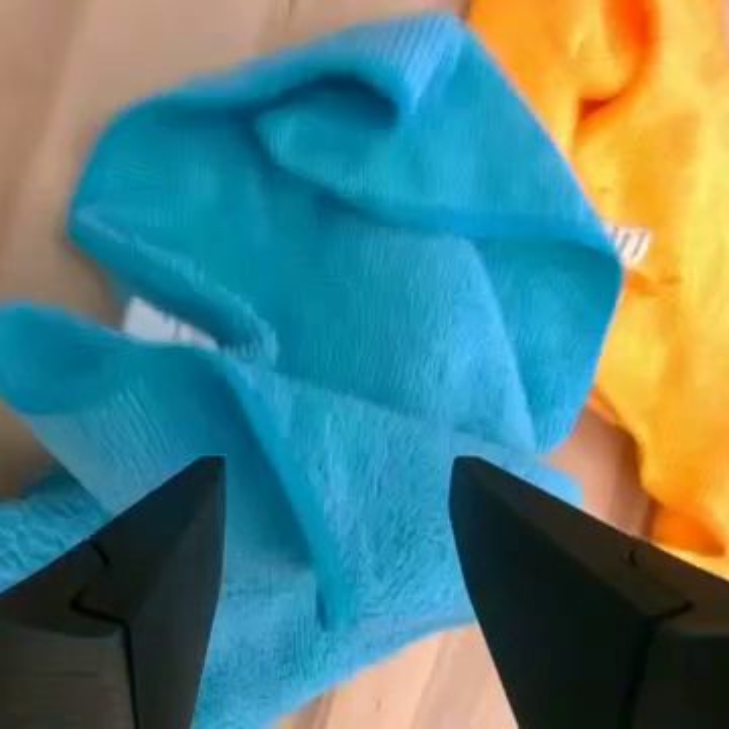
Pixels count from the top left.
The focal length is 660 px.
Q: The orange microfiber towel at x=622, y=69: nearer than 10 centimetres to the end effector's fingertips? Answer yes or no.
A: no
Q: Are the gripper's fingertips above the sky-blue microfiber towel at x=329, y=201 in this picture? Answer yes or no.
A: No.
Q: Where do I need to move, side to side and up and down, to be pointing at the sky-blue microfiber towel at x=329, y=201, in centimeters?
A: Shift it 0.0 centimetres left and 3.5 centimetres up.
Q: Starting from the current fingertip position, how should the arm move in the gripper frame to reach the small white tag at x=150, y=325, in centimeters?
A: The fingertips need to go 4.6 centimetres left, 0.7 centimetres up and 6.4 centimetres forward.
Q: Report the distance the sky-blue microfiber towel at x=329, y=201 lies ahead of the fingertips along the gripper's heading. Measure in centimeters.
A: Still 8.5 centimetres.
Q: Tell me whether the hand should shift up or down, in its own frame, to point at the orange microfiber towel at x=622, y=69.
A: In the gripper frame, pointing straight at the orange microfiber towel at x=622, y=69 requires the gripper to move up.
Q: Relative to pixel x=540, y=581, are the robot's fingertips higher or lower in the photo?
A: In the photo, the robot's fingertips appear higher than pixel x=540, y=581.
